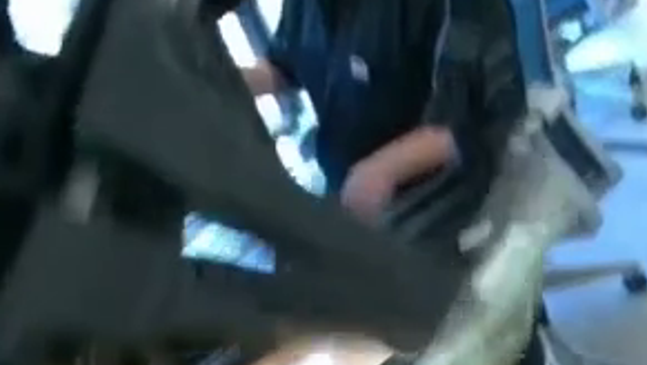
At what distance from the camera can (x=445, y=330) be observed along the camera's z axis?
0.13m

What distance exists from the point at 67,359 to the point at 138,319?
14mm

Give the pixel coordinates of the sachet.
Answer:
(494, 290)

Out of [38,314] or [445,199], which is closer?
[38,314]

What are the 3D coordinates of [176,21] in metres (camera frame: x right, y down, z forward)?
(-0.026, -0.029, 0.139)

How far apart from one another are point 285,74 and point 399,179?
42.4 cm

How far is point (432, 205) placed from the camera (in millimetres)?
759

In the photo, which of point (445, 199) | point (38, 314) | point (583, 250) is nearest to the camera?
point (38, 314)

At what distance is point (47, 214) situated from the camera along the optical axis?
126 mm

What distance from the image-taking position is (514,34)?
2.745 ft

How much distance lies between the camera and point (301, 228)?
13.0cm

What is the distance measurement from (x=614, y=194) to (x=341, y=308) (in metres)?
2.44

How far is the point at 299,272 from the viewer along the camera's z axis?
0.13 meters

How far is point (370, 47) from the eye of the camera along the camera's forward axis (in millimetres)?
1292

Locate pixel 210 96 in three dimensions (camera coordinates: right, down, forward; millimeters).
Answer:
(-20, -15, 135)

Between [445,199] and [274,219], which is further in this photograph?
[445,199]

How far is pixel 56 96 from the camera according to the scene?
0.455 ft

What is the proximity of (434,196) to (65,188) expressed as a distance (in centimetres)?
65.6
